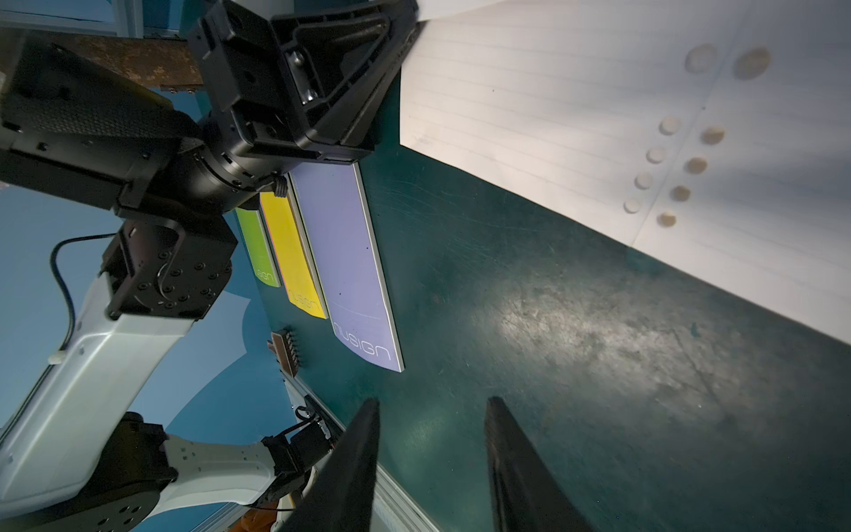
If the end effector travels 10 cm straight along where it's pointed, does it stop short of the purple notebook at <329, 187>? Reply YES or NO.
YES.
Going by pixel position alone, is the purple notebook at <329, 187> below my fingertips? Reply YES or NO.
NO.
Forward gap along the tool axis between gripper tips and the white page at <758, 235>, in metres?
0.027
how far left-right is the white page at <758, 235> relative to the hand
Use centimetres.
10.7 right
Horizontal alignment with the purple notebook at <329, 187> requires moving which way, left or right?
left
